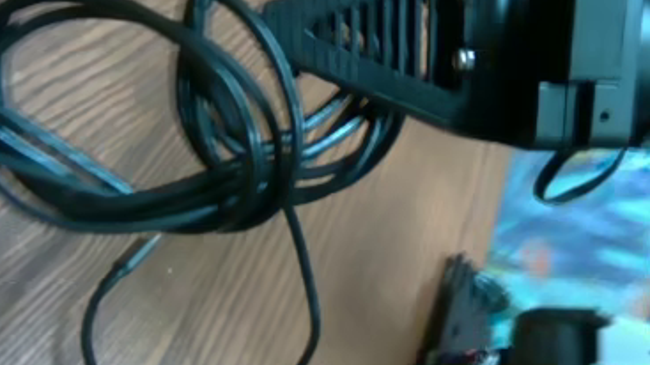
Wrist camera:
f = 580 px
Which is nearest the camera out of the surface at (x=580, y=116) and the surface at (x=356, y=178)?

Pretty sure it's the surface at (x=580, y=116).

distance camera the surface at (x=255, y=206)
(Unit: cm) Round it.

Somewhere near 17 centimetres.

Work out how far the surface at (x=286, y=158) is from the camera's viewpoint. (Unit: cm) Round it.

17 centimetres from the camera.

